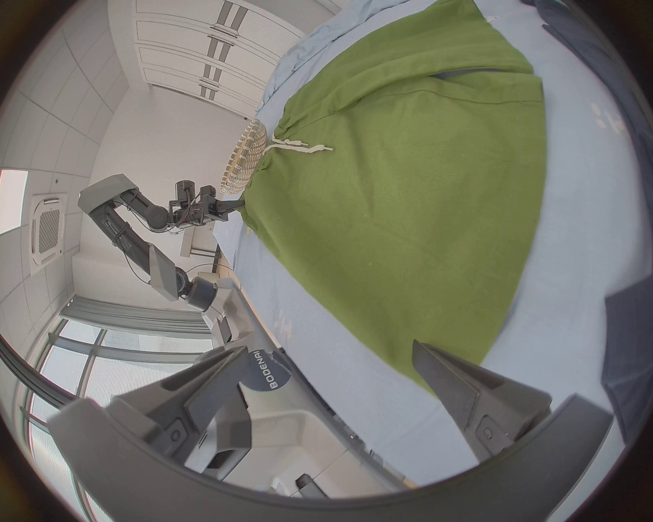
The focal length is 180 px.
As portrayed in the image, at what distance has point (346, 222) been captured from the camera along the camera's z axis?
0.187 meters

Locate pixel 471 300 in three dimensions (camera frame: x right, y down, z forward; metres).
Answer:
(0.093, 0.025, 0.092)

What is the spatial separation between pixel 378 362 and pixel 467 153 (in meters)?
0.188

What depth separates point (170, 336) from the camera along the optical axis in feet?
6.933

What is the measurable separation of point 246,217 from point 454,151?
407 mm

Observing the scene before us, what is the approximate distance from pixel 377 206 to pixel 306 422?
0.826 feet

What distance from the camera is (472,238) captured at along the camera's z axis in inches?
3.85

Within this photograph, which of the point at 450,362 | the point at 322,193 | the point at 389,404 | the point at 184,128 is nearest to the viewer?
the point at 450,362

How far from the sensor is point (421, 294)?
11.9cm

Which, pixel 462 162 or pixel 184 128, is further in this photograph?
pixel 184 128

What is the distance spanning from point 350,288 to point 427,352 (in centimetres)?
9.3

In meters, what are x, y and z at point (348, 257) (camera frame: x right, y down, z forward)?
(0.023, -0.004, 0.176)

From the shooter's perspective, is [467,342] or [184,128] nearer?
[467,342]

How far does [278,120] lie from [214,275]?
3.230 meters

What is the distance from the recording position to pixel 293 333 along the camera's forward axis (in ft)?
0.764

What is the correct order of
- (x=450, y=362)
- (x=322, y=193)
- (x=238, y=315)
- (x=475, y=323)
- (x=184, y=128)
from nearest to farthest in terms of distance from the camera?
1. (x=450, y=362)
2. (x=475, y=323)
3. (x=322, y=193)
4. (x=238, y=315)
5. (x=184, y=128)

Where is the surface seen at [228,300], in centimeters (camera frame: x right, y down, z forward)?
(-25.5, 10.0, 42.0)

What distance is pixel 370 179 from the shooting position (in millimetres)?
172

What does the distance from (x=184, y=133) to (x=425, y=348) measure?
324.9cm

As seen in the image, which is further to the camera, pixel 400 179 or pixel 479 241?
pixel 400 179

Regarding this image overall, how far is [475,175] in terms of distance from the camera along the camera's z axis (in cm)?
9.7

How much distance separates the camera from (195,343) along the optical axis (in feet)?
7.683

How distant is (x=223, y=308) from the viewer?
1.340 feet
